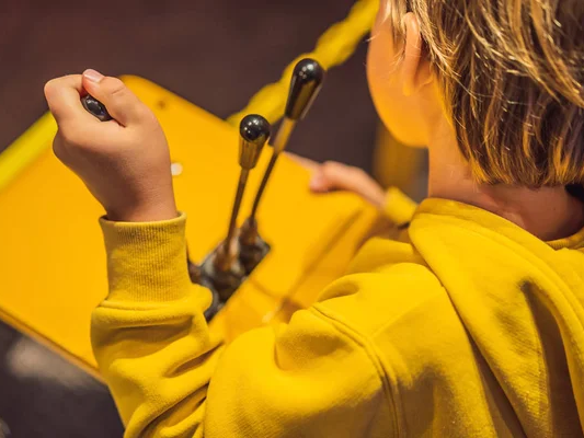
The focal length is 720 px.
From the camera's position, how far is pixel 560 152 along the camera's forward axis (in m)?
0.47

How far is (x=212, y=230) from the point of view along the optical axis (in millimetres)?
712

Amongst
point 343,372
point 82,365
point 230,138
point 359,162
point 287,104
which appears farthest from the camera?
point 359,162

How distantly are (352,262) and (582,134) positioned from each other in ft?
0.75

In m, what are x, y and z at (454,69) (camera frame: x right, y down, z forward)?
(0.10, -0.10, 0.46)

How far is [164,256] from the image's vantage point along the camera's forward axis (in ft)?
1.70

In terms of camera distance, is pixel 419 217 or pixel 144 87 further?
pixel 144 87

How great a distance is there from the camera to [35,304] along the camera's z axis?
65cm

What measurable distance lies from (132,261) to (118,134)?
0.09 m

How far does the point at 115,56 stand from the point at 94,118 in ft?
2.25

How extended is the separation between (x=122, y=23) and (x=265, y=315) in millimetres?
712

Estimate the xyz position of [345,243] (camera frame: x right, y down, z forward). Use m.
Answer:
(0.05, 0.02, 0.73)

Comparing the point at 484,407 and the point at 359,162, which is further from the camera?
the point at 359,162

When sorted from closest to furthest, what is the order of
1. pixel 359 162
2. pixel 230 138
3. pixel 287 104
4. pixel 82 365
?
pixel 287 104, pixel 82 365, pixel 230 138, pixel 359 162

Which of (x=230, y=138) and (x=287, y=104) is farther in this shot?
(x=230, y=138)

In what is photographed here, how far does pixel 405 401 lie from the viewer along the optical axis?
466 millimetres

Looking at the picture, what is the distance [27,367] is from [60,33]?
615mm

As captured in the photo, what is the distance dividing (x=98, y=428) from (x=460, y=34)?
469 mm

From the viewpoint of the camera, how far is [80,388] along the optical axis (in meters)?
0.66

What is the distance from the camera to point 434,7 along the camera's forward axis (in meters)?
0.46

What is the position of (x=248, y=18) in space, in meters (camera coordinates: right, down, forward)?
(-0.08, -0.37, 1.30)

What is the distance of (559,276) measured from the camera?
46cm

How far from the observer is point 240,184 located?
0.57 m
